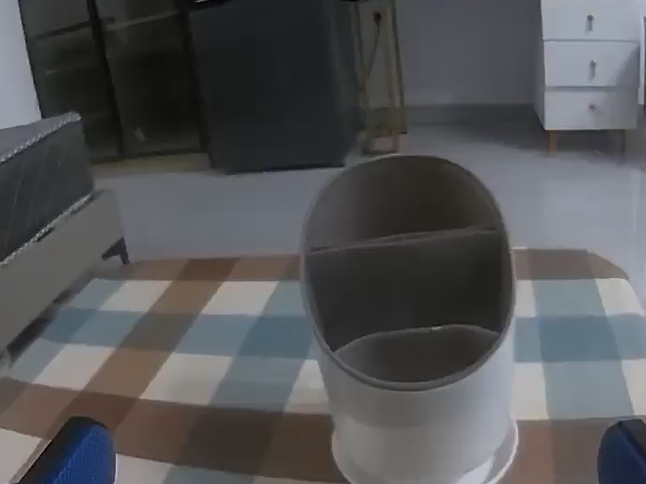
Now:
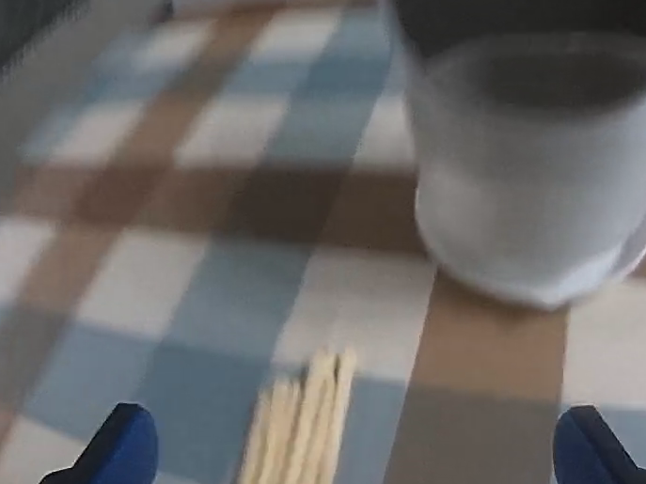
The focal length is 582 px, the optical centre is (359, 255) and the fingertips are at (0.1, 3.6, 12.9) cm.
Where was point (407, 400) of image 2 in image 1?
out of view
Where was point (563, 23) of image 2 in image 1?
[434, 310]
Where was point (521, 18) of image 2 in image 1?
[406, 306]
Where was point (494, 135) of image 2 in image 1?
[381, 396]
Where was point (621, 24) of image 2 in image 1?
[477, 307]
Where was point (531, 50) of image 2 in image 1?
[408, 334]
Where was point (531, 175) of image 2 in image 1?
[411, 421]
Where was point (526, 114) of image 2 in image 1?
[403, 380]
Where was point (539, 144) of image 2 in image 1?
[414, 399]
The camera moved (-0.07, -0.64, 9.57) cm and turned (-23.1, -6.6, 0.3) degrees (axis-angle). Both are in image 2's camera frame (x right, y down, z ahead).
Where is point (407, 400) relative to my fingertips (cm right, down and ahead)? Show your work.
In image 1: out of view, so can't triangulate
Depth ≈ 23.3 cm
Right of the camera = (x - centre x) × depth / focal length = (407 - 359) × 23.3 / 582 = 1.9 cm
Down from the camera = (y - centre y) × depth / focal length = (400 - 255) × 23.3 / 582 = 5.8 cm
From the fingertips = (right, down, depth) - fingertips = (1.9, 5.8, 23.3) - (0.1, 3.6, 12.9) = (1.8, 2.2, 10.4) cm
Would the fingertips close on that exact spot? no
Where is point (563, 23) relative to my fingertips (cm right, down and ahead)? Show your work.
In image 1: (434, 310)
Lens distortion: too large to triangulate
Depth ≈ 20.6 cm
Right of the camera ≈ 8.0 cm
Down from the camera ≈ -9.1 cm
From the fingertips = (right, down, depth) - fingertips = (8.0, -9.1, 20.6) - (0.1, 3.6, 12.9) = (7.9, -12.7, 7.7) cm
Would the fingertips close on that exact spot? no
